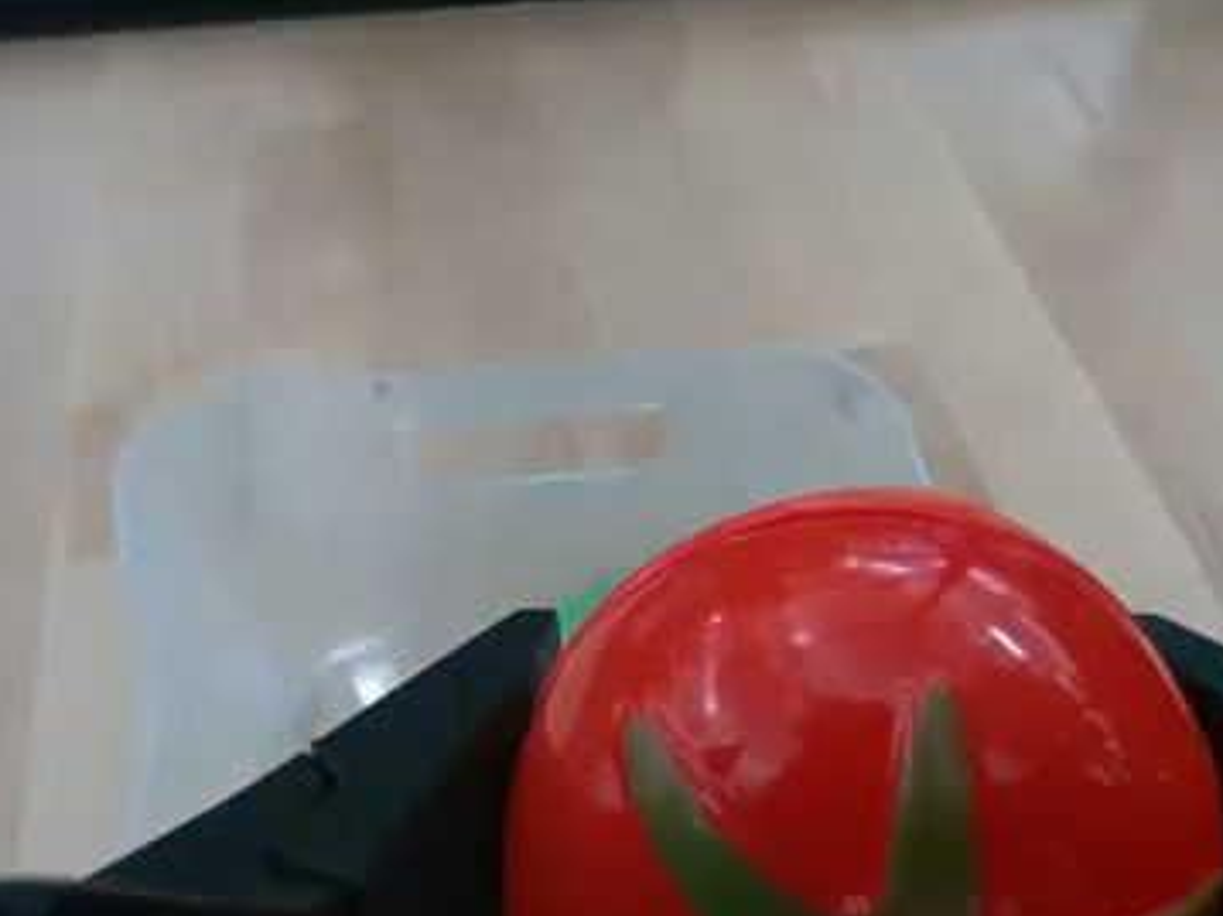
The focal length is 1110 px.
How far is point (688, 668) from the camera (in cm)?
7.1
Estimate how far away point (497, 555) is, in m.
0.27
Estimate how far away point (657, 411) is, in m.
0.30
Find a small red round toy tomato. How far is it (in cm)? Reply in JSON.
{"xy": [866, 835], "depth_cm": 6.6}
